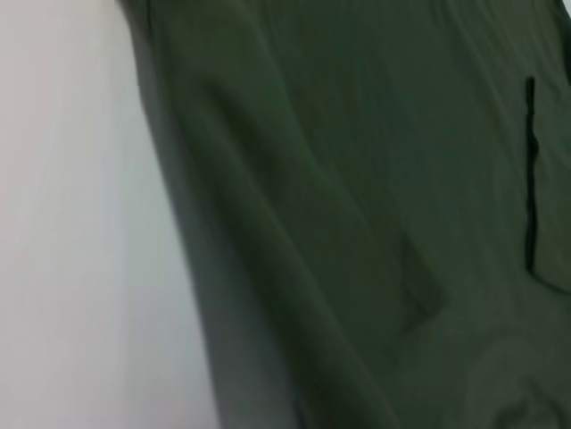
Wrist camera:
**Question:** What is the depth value of the surface at x=411, y=281, in centimeters?
**Answer:** 28.5 cm.

**Question:** Tell me how far it is between the surface at x=162, y=17 and the surface at x=208, y=122. Answer in centimeters.
**Answer:** Best guess: 4.4 cm.

**Question:** In terms of distance from the camera, does the surface at x=391, y=406 exceed the surface at x=162, y=17?
**Answer:** yes

**Question:** Give me the range from the camera to the surface at x=566, y=189. Answer in centimeters.
**Answer:** It's 45.1 cm away.

**Question:** The surface at x=411, y=281 is how far from the surface at x=217, y=108, in centimeters?
**Answer:** Looks like 13.9 cm.

**Question:** Compared with the surface at x=208, y=122, is the surface at x=375, y=278 farther from the camera?
**Answer:** yes

**Question:** Depth reading at the surface at x=217, y=108, in centimeters?
**Answer:** Approximately 21.6 cm.

